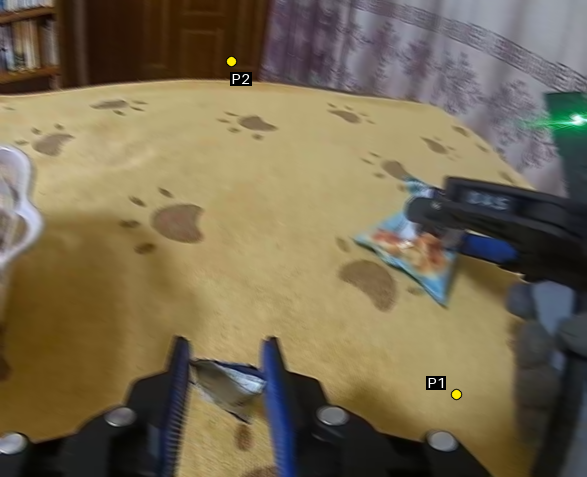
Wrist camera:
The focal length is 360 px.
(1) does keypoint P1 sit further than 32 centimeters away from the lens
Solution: no
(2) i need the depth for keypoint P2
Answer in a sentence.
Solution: Along the camera's viewing axis, keypoint P2 is 150.6 centimeters out.
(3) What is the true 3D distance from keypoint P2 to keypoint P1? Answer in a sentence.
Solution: The estimated distance from keypoint P1 to keypoint P2 is 163.6 centimeters.
